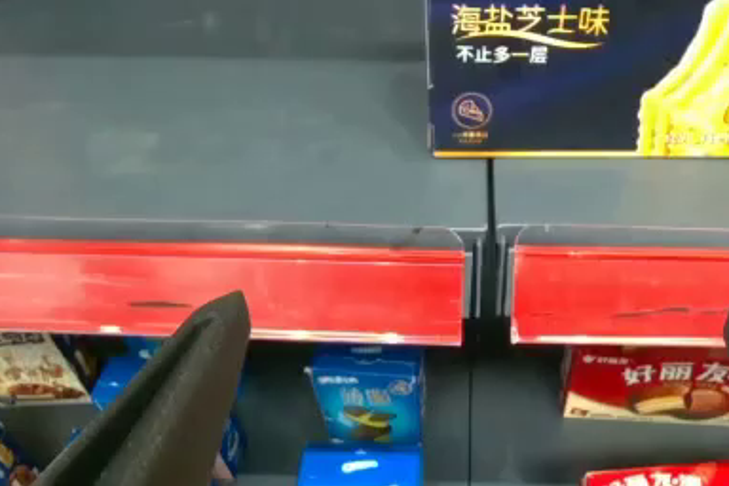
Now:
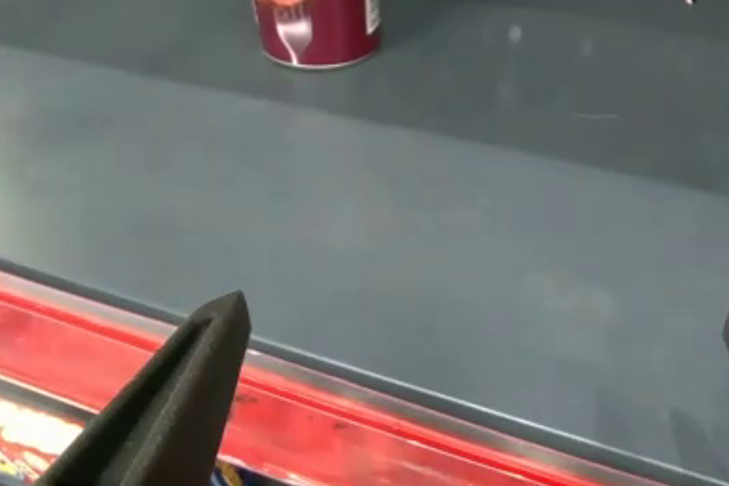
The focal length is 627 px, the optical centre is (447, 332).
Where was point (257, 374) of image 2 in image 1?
out of view
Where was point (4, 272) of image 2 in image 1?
out of view
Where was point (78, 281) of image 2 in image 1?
out of view
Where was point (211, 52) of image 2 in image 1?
out of view
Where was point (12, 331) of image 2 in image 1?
out of view
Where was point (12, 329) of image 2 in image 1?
out of view
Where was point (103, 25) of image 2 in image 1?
out of view
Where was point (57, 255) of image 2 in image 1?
out of view
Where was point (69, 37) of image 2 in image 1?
out of view
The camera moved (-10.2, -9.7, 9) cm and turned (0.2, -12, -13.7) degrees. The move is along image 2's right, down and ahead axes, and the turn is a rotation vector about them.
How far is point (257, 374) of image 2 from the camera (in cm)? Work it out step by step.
In image 1: out of view, so can't triangulate
Depth ≈ 19.0 cm
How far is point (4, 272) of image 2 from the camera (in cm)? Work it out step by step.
In image 1: out of view, so can't triangulate
Depth ≈ 21.1 cm
